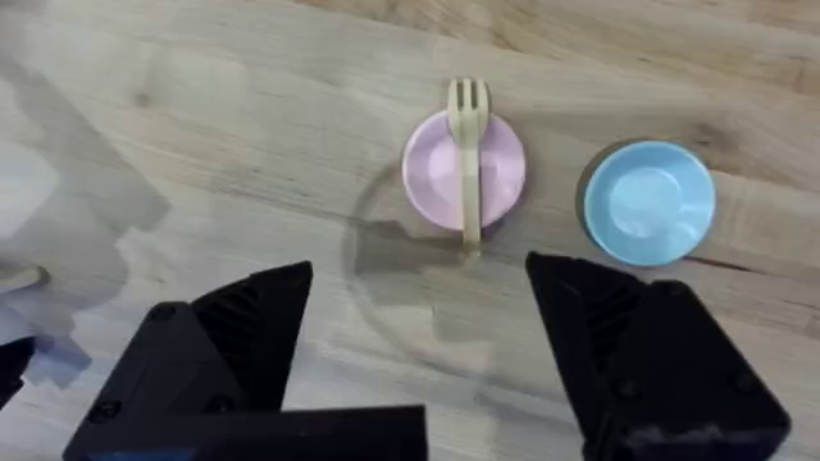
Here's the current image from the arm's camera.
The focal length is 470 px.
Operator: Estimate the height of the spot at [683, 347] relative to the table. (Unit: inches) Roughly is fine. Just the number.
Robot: 9
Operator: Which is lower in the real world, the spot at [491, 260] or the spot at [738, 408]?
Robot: spot at [491, 260]
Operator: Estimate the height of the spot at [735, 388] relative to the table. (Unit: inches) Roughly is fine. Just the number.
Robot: 9
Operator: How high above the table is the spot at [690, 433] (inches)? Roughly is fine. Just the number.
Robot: 10
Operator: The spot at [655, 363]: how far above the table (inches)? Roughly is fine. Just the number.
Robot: 9
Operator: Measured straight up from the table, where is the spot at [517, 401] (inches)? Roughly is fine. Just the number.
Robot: 0
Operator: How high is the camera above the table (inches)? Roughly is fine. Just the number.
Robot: 12
